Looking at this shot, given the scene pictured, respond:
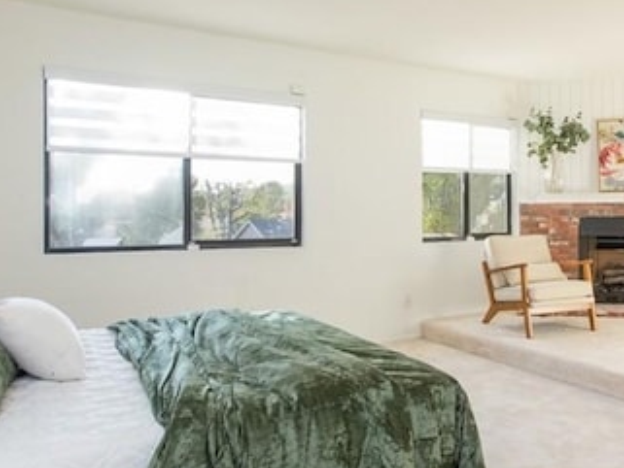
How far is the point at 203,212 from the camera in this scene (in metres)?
4.69

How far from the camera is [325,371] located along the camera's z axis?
204 centimetres

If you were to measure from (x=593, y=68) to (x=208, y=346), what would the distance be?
4.44 meters

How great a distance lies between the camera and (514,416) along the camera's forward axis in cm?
329

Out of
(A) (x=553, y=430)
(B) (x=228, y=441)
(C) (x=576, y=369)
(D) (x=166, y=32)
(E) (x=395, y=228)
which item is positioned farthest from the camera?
(E) (x=395, y=228)

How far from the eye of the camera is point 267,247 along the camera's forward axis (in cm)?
483

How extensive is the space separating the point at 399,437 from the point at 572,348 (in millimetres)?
2735

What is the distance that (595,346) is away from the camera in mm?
4151

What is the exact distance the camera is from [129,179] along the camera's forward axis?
176 inches

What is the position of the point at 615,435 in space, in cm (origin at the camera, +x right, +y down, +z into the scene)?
(153, 103, 291)

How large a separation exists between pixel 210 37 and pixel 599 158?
377cm

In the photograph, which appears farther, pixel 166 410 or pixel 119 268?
pixel 119 268

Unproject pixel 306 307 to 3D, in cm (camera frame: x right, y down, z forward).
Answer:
(-2, 58, 494)

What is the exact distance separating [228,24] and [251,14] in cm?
29

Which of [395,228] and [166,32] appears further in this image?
[395,228]

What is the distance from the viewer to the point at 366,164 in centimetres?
517

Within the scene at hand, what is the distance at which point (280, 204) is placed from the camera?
494cm

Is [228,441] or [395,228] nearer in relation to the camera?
[228,441]

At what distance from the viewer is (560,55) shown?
190 inches

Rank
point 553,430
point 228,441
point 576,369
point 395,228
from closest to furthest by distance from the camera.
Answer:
1. point 228,441
2. point 553,430
3. point 576,369
4. point 395,228

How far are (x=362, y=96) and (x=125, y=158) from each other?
74.9 inches

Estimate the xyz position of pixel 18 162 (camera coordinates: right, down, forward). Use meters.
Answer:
(-1.73, -0.44, 4.14)

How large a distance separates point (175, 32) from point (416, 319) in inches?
118
